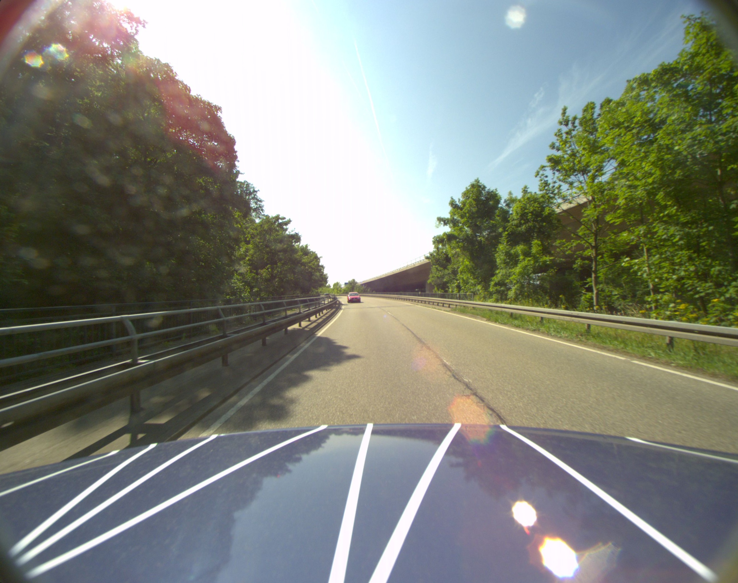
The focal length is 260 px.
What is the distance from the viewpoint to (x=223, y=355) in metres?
4.67

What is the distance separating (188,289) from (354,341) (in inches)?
502

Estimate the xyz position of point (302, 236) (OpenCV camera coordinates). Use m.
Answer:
(-8.77, -7.49, 33.30)

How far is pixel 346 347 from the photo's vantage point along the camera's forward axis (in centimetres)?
779

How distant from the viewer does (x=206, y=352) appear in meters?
4.11

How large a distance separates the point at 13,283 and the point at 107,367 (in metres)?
4.36

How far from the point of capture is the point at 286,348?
756cm

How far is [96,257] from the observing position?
388 inches

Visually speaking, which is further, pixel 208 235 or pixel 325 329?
pixel 208 235

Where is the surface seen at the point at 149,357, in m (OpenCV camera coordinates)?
(-5.30, 1.50, 6.22)

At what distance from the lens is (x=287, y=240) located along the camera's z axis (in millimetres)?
29691

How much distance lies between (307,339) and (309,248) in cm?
6644

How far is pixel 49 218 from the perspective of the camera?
345 inches

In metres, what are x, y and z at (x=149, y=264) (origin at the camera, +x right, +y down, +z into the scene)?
(-9.74, -1.30, 11.41)

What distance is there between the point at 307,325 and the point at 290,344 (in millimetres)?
4408

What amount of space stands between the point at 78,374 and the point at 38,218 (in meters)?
8.12

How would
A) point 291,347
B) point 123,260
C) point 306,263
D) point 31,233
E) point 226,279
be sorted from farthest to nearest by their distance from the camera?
point 306,263 > point 226,279 > point 123,260 > point 31,233 > point 291,347

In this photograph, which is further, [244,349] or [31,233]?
[31,233]

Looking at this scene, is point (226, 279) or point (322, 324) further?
point (226, 279)

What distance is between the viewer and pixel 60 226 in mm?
10681

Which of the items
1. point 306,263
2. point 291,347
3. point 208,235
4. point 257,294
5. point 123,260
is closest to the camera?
point 291,347

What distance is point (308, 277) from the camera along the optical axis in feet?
102

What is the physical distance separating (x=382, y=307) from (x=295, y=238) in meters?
19.7
